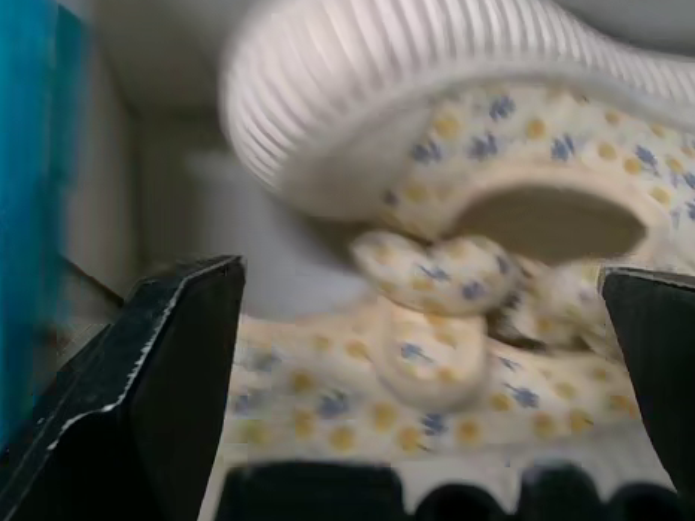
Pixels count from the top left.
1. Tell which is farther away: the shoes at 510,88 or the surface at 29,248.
the shoes at 510,88
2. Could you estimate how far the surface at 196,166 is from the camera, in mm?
173 mm
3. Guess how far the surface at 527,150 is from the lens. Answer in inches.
5.0 in
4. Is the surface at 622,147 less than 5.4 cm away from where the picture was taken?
no
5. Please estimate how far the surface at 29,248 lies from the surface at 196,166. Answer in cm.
9.1 cm
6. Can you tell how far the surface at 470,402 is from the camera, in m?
0.129 m
